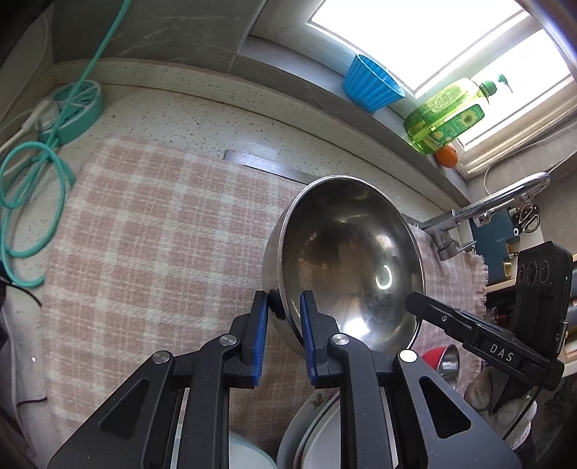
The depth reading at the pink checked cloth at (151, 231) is 16.8 cm.
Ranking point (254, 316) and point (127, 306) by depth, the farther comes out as point (127, 306).
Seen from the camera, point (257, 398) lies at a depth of 16.3 cm.
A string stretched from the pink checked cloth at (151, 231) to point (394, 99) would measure 39.2 cm.
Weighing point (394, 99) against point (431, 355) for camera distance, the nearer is point (431, 355).
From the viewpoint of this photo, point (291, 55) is 28.1 cm away.
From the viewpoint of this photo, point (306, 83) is 27.1 cm away.
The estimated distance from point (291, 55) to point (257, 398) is 47.5 cm.
